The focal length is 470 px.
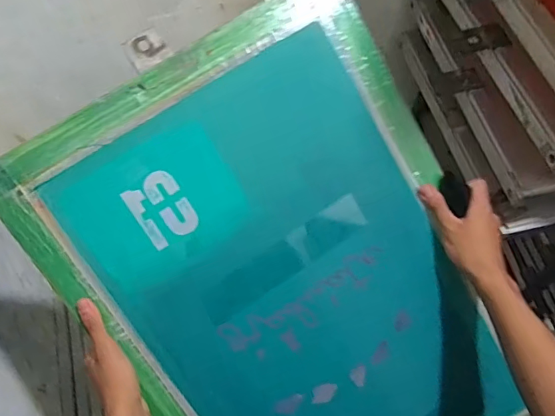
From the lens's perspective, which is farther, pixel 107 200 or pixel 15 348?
pixel 15 348

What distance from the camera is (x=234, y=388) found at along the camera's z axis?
1.816ft

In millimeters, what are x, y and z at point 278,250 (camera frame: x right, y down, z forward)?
(2, 54, 563)

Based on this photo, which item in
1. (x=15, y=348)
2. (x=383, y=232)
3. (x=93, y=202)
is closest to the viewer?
(x=93, y=202)

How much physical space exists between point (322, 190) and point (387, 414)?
0.303m

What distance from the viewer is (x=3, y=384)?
788 millimetres

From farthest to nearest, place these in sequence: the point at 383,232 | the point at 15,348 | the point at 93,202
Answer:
the point at 15,348 → the point at 383,232 → the point at 93,202

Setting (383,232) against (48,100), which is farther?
(48,100)

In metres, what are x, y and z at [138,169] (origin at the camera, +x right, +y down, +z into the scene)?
(-0.155, -0.039, 0.536)

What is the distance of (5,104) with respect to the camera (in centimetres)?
94.0

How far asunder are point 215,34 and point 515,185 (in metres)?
0.465

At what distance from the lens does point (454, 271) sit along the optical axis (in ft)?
1.961

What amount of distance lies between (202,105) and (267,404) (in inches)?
14.43

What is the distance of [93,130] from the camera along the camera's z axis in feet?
1.743

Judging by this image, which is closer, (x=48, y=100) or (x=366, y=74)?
(x=366, y=74)

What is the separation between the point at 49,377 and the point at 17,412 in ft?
0.649

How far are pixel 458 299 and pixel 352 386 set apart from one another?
0.180 metres

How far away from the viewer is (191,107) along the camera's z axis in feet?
1.767

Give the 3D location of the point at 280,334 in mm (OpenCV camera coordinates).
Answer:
(4, 158, 565)

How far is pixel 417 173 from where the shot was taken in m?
0.598

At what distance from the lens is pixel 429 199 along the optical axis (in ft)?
1.928

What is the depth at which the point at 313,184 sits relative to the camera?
0.573 meters

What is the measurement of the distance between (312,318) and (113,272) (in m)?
0.242
